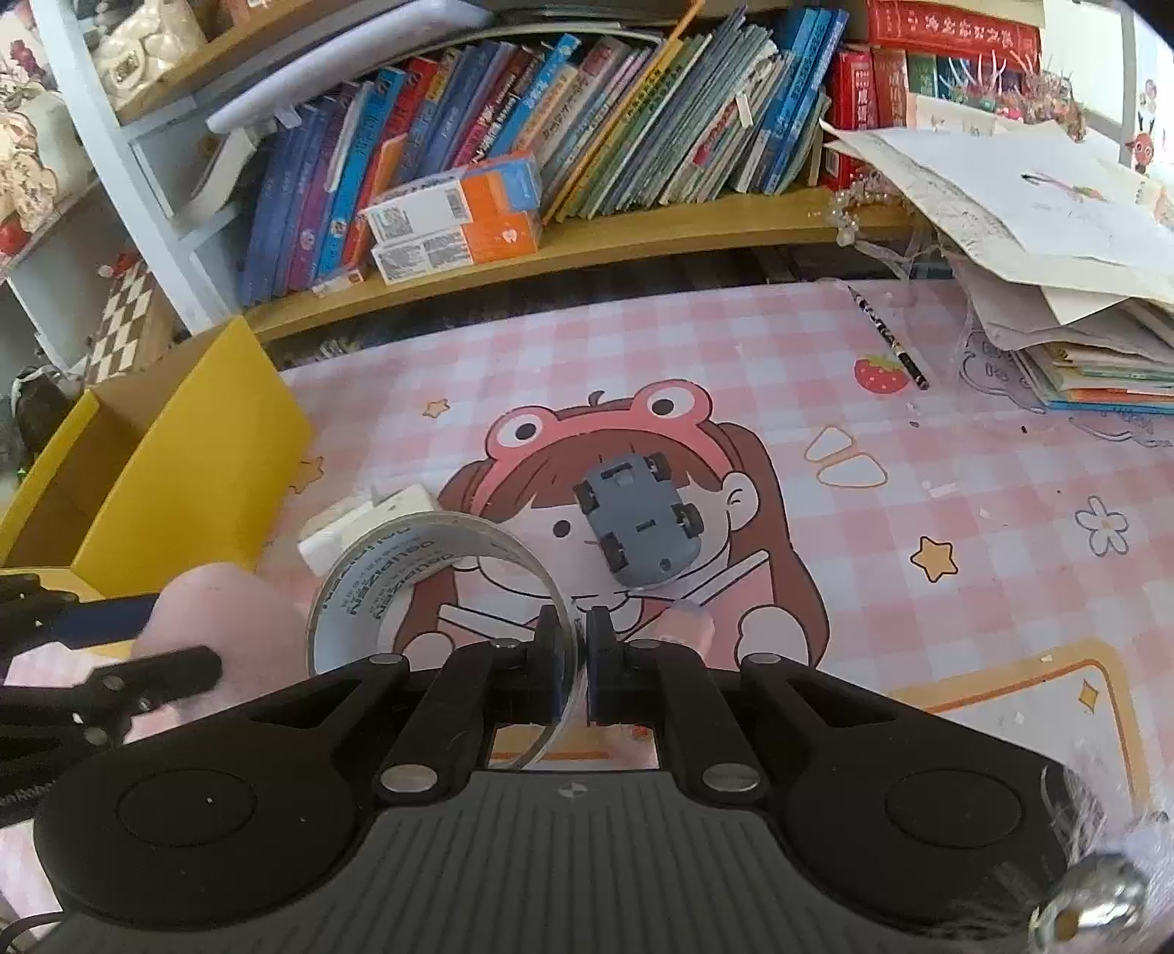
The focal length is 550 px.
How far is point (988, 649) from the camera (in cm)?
18.5
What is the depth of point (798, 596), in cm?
23.0
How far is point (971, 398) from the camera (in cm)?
27.6
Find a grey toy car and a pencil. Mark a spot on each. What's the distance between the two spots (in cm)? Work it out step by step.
Grey toy car: pixel (638, 514), depth ≈ 22.9 cm
Pencil: pixel (888, 338), depth ≈ 32.2 cm
Offset in the image plane ≈ 22.3 cm
Depth offset = 32.2 − 22.9 = 9.3 cm
Distance = √(offset in the image plane² + depth offset²) = √(22.3² + 9.3²) = 24.2 cm
